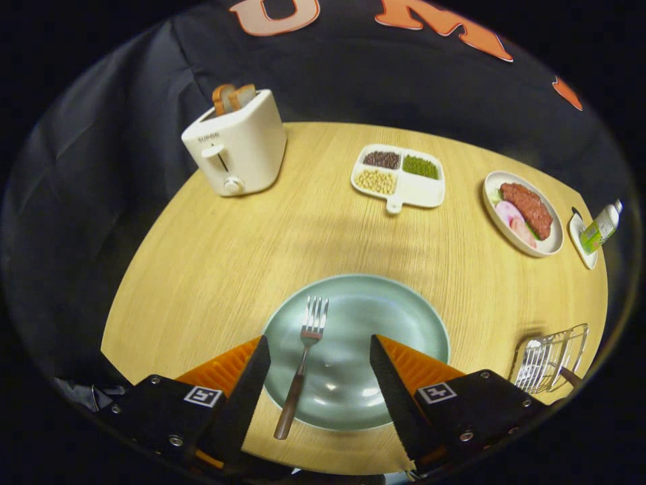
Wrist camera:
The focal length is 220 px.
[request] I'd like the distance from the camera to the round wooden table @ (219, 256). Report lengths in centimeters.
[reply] 32.3 centimeters
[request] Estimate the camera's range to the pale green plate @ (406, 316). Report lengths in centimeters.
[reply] 22.8 centimeters
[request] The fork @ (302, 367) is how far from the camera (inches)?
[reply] 8.1 inches
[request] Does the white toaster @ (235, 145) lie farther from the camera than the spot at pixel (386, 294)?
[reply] Yes
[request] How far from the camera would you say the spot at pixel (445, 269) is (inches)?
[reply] 10.5 inches
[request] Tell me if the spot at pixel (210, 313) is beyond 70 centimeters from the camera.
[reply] No
